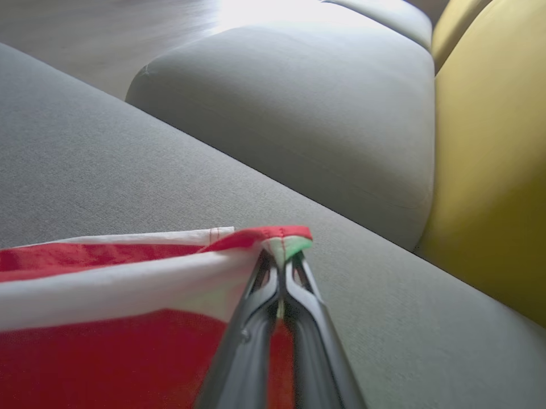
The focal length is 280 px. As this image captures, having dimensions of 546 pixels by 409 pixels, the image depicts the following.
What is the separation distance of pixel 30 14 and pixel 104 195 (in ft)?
6.666

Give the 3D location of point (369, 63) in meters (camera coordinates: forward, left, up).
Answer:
(0.709, -0.237, 0.345)

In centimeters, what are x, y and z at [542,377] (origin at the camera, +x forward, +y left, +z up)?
(20.5, -22.1, -14.1)

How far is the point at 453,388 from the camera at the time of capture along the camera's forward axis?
180 millimetres

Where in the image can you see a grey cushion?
[299,108]

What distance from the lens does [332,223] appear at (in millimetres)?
287

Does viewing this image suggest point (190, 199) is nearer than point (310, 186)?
Yes

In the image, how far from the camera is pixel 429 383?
179 mm

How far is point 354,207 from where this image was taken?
1.379ft

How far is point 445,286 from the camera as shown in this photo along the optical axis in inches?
10.22

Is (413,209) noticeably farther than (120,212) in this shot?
Yes

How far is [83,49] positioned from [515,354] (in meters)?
1.801

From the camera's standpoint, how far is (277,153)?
42.8 centimetres

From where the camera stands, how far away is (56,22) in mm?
1516

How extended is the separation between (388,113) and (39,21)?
1908 millimetres

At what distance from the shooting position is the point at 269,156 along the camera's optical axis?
16.78 inches

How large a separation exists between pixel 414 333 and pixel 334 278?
0.073 m

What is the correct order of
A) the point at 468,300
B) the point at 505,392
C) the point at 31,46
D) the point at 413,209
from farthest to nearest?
the point at 31,46
the point at 413,209
the point at 468,300
the point at 505,392

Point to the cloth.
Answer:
(55,318)
